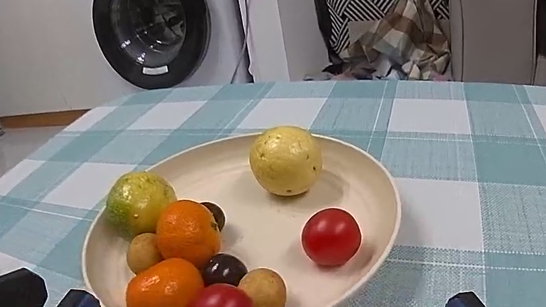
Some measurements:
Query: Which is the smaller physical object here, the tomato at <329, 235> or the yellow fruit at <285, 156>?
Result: tomato
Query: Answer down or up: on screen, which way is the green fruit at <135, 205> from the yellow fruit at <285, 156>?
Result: down
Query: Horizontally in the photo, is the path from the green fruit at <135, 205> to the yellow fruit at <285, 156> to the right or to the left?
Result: right
